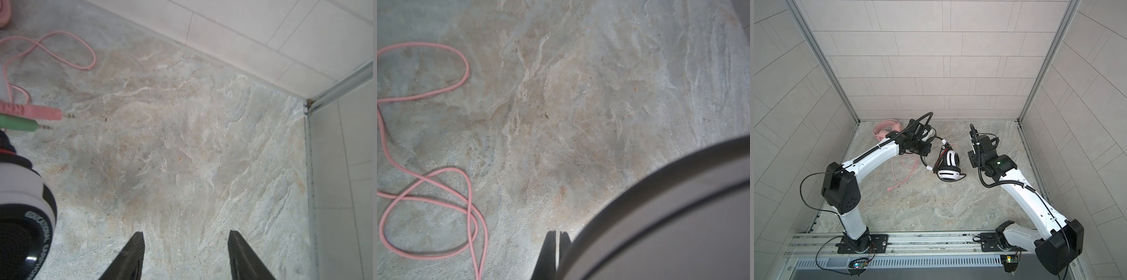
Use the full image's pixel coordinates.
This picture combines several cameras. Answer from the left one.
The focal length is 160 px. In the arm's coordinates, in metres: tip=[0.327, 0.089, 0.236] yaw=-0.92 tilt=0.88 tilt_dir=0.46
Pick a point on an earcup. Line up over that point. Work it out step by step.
Earcup: pixel (1, 189)
Spot straight below the gripper: (158, 227)
Gap right in the picture: about -0.099 m
Gap up in the picture: about 0.027 m
Picture right, in the arm's axes = (cos(yaw), sin(yaw)) = (cos(-0.92), sin(-0.92)) = (0.606, -0.796)
Picture up, in the arm's axes = (-sin(yaw), cos(yaw)) = (0.796, 0.606)
Move = gap right * picture right + gap up * picture up = -0.099 * (0.606, -0.796) + 0.027 * (0.796, 0.606) = (-0.039, 0.095) m
Goal = tip + move = (0.327, 0.089) + (-0.039, 0.095) = (0.288, 0.184) m
Length of the move = sqrt((-0.039)^2 + 0.095^2) = 0.103 m
Lined up already (within 0.02 m)? 0.103 >= 0.02, so no
